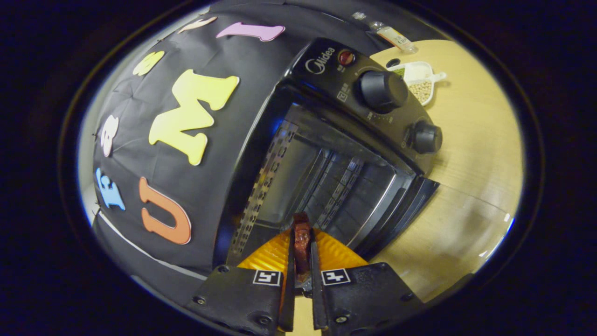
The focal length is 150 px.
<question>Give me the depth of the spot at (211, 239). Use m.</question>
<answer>Estimated at 0.456 metres.</answer>
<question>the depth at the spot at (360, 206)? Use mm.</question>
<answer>Maybe 180 millimetres.</answer>
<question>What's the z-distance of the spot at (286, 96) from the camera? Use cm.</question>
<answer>Roughly 8.3 centimetres from the viewpoint.</answer>
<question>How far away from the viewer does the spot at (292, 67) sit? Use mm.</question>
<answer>Estimated at 69 millimetres.</answer>
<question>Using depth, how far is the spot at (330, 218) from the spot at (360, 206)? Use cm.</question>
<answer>It comes to 5.9 centimetres.</answer>
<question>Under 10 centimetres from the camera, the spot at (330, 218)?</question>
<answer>No.</answer>
